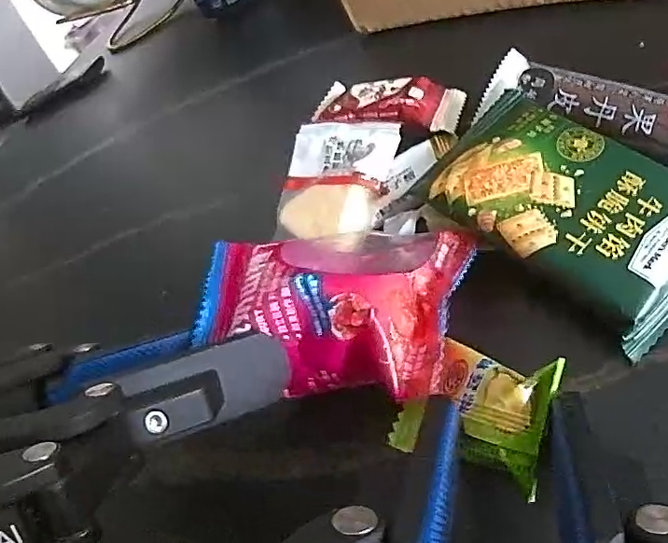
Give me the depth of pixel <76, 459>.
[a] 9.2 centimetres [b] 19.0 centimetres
[a] 9.2 centimetres
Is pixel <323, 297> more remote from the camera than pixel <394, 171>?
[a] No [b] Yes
[a] No
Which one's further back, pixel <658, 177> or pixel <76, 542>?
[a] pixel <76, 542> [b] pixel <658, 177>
[b] pixel <658, 177>
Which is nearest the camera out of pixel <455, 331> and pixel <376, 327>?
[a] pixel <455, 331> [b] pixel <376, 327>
[b] pixel <376, 327>
